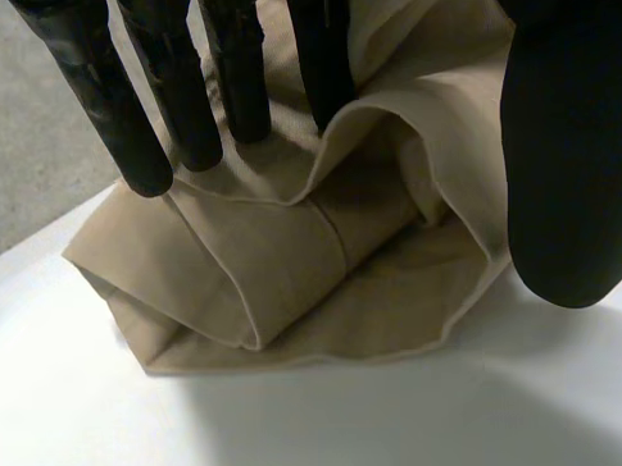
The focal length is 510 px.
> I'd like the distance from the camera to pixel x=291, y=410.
13 cm
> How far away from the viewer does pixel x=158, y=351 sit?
18 cm
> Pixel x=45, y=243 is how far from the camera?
46 cm
